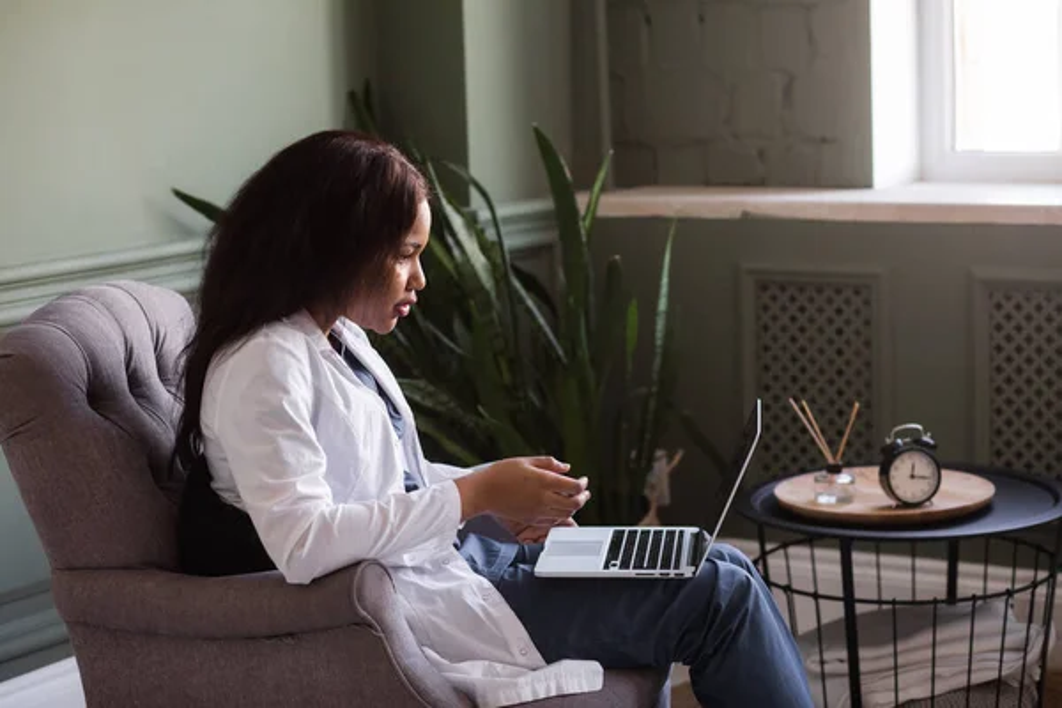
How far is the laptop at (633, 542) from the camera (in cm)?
224.2
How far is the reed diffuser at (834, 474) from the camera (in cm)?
279.7
